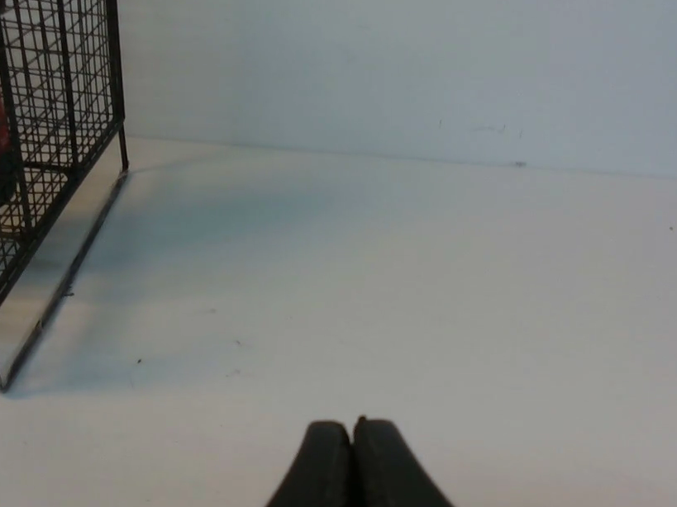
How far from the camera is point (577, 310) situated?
0.436m

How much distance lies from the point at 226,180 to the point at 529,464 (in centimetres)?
30.1

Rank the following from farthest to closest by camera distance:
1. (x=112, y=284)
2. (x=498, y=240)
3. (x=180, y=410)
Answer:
(x=498, y=240) → (x=112, y=284) → (x=180, y=410)

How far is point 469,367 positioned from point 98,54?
30.9cm

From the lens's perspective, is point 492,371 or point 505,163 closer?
point 492,371

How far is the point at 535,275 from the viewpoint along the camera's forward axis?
0.465m

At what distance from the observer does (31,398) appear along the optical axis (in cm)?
33.0

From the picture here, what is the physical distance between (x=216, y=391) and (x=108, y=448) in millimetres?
57

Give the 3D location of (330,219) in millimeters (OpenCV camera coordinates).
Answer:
(-6, -23, 502)

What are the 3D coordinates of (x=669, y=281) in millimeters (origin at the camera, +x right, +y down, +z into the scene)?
(205, 18, 474)

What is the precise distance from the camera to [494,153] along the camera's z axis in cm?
60.0

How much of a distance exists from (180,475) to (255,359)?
0.264 feet

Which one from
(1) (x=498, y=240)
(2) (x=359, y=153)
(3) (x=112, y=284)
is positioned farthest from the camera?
(2) (x=359, y=153)

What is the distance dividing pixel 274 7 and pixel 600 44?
23.6cm

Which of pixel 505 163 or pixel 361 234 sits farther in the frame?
pixel 505 163

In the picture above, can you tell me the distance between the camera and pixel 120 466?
0.302 m

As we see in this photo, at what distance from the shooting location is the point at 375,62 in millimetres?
559

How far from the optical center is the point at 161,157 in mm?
560

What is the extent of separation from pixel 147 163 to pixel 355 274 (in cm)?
19.9

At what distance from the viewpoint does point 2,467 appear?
29.5 centimetres

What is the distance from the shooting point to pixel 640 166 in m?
0.608

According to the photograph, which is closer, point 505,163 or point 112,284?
point 112,284

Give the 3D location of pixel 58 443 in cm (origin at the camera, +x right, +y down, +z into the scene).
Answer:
(-11.7, 8.0, 30.9)
